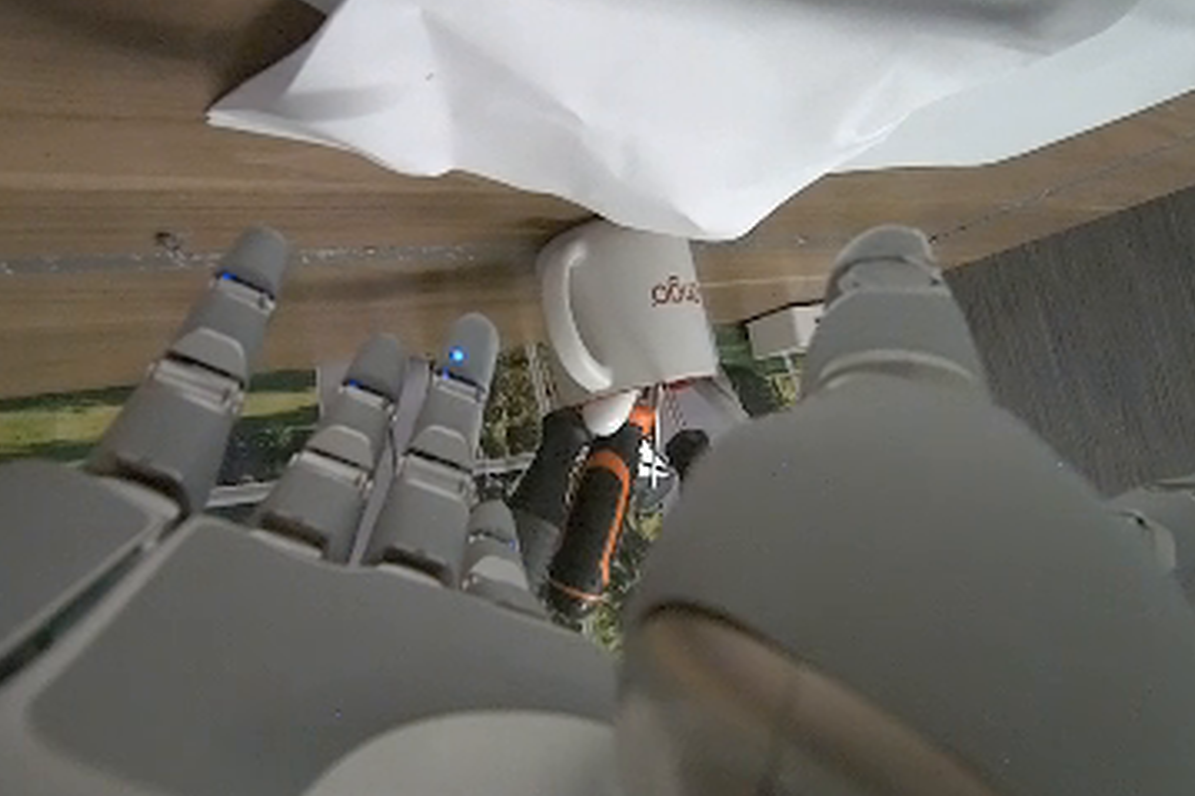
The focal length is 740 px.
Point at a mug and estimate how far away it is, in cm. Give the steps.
Position in the image: (630, 338)
Edge pixels: (548, 319), (698, 288)
Size in pixels = √((698 - 548)² + (319 - 288)²) = 153 px
Actual size ≈ 8.6 cm
Distance from the camera = focal length × actual size / size in pixels = 740 × 8.6 / 153 = 41.6 cm
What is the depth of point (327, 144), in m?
0.255
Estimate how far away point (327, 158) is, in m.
0.271
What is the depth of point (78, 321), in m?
0.390
